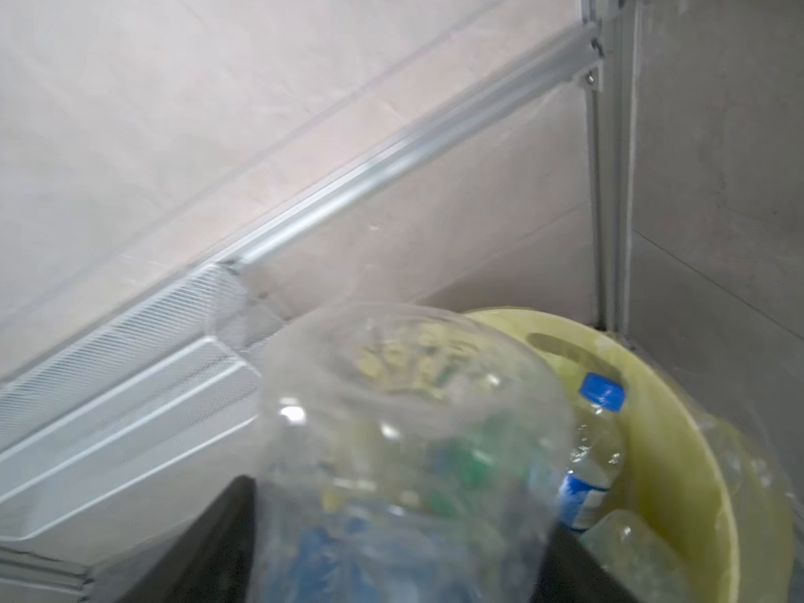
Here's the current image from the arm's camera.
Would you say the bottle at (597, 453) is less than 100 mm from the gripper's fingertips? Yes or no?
No
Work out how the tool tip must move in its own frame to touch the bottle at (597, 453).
180 mm to the right / 145 mm down / 132 mm forward
